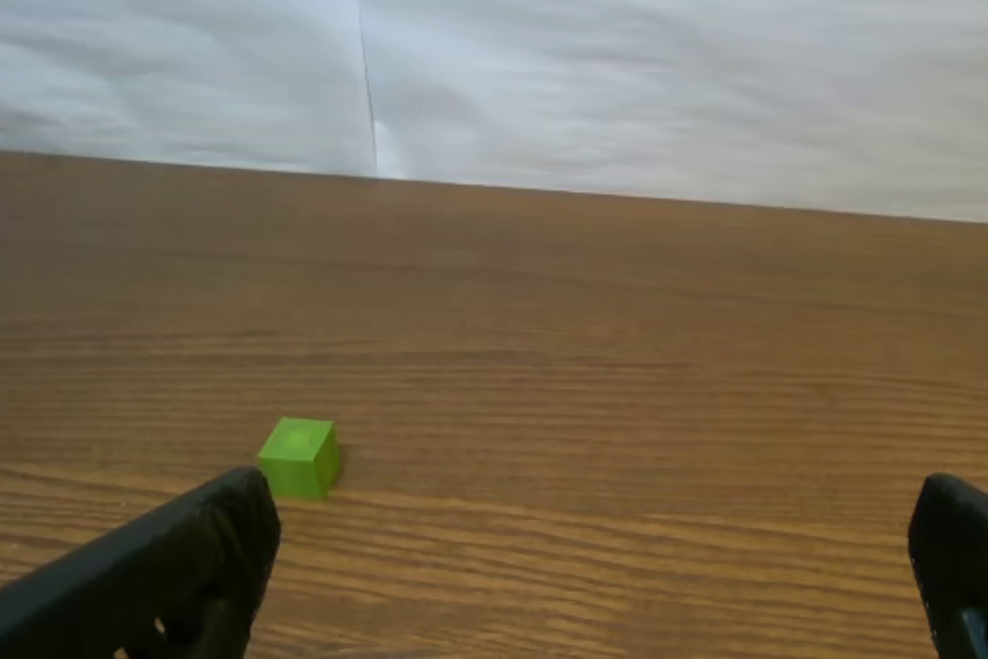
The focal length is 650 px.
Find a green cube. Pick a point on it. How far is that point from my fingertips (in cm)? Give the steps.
Where the fingertips would meet: pixel (592, 508), depth ≈ 9.9 cm
Green cube: pixel (300, 455), depth ≈ 30.1 cm
Forward = object depth − fingertip depth = 30.1 − 9.9 = 20.2 cm
Right of the fingertips ≈ -13.5 cm
Down from the fingertips ≈ 3.8 cm
Straight-line distance = √(forward² + right² + down²) = √(20.2² + (-13.5)² + 3.8²) = 24.6 cm
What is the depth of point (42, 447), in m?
0.33
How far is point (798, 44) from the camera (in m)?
0.55
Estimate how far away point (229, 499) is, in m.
0.09
